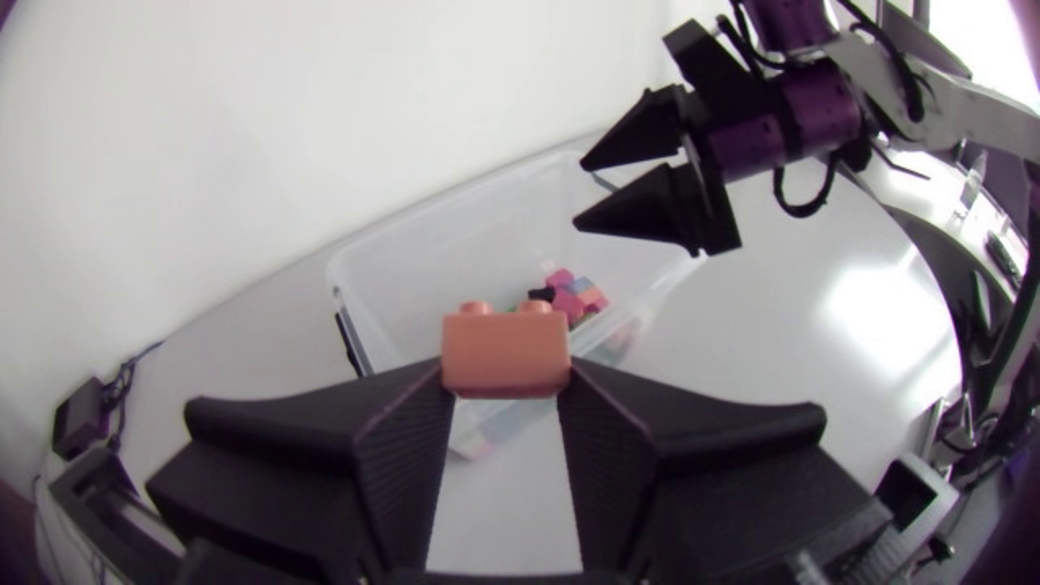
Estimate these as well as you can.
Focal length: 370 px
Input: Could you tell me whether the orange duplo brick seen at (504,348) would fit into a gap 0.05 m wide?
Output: Yes
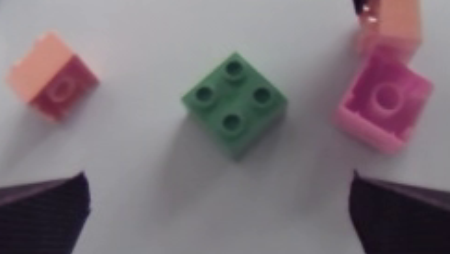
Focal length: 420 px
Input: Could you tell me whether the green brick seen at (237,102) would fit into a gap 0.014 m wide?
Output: No
